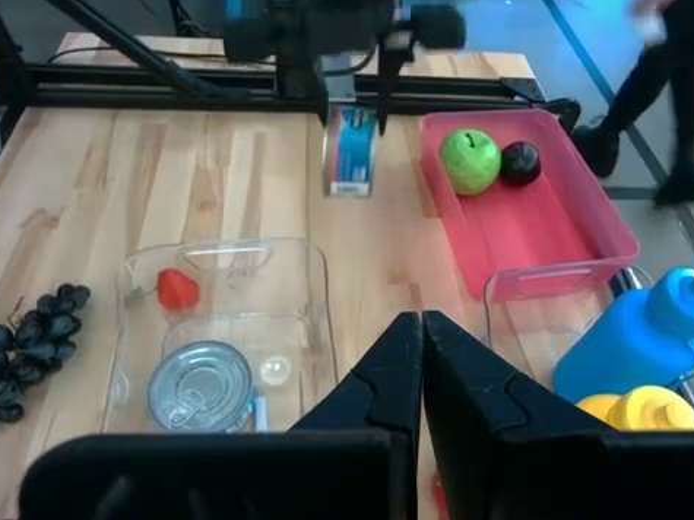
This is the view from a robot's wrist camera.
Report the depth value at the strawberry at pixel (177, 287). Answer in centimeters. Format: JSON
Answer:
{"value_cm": 48.1}
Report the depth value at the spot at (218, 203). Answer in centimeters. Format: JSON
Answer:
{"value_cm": 58.3}
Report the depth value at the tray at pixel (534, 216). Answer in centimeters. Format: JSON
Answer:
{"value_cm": 59.7}
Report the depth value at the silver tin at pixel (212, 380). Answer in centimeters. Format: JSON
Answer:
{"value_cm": 41.8}
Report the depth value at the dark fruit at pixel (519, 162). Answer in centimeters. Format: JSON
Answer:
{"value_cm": 59.2}
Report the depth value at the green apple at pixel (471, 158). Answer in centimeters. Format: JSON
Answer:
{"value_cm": 56.0}
